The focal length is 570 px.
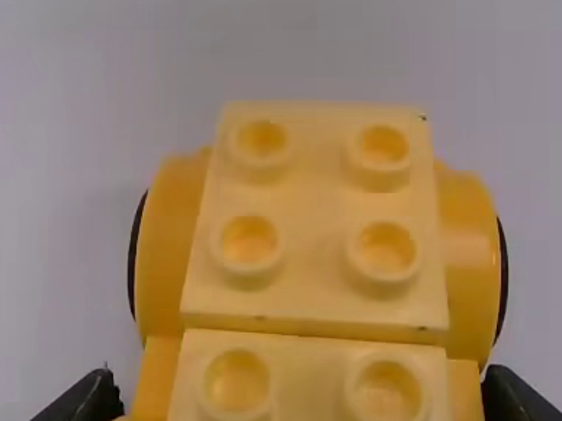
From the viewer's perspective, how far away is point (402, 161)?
0.074m

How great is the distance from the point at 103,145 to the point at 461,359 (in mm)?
98

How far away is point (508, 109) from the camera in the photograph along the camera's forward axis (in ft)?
0.478

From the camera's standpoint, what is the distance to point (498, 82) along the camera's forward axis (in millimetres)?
152

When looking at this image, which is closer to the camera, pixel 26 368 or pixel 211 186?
pixel 211 186

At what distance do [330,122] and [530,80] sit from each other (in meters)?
0.099

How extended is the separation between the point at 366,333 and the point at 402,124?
1.18 inches

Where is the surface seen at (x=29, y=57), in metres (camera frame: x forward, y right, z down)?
(0.160, -0.071, -0.044)

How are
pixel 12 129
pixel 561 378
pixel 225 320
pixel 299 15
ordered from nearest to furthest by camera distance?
pixel 225 320
pixel 561 378
pixel 12 129
pixel 299 15

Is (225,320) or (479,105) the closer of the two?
(225,320)

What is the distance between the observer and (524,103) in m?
0.147

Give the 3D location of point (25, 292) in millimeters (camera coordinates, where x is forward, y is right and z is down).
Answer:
(117, -53, 17)

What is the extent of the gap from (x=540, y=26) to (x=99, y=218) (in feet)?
0.445

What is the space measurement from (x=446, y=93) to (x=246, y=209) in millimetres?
97

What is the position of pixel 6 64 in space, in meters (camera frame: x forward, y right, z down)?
(0.158, -0.077, -0.041)

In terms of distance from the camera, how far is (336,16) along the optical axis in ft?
0.553

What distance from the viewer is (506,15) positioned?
16.9 cm

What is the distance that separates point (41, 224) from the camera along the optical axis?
0.417ft

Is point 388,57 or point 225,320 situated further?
point 388,57

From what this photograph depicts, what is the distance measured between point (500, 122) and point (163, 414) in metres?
0.111

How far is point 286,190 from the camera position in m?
0.072

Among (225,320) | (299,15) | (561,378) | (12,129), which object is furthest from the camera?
(299,15)

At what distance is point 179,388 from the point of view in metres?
0.062
